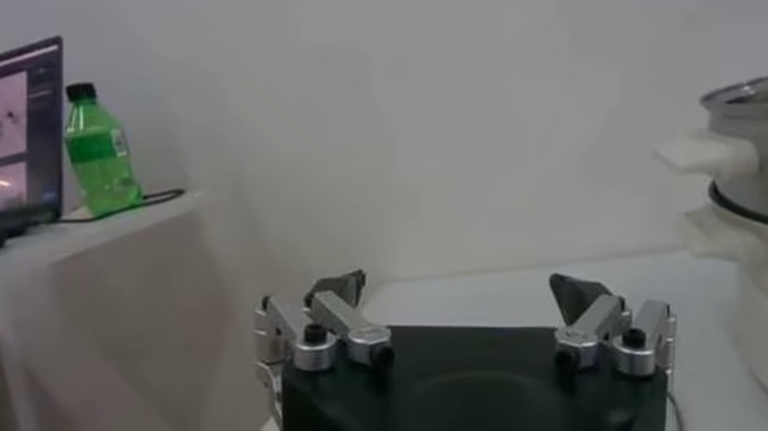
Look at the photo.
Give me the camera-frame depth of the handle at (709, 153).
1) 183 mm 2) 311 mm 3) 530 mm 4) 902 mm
2

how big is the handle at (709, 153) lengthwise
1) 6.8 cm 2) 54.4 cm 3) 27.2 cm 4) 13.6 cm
1

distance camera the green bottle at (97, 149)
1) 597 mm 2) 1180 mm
1

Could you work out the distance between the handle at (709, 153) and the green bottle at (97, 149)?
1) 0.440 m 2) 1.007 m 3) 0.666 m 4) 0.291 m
3

